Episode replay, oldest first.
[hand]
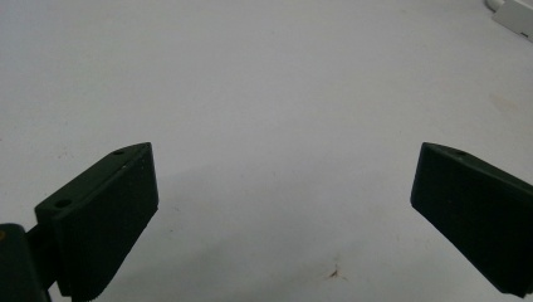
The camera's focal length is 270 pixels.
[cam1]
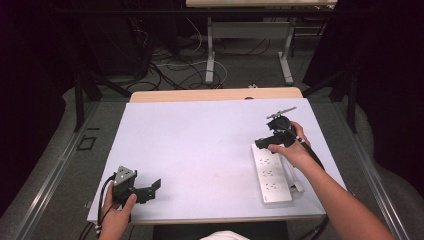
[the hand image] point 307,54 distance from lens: 21.7 centimetres.
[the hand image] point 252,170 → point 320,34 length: 15.4 centimetres.
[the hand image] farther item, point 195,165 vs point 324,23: Point 324,23.
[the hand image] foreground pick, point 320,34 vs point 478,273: Point 478,273.
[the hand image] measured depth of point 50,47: 18.3 centimetres.
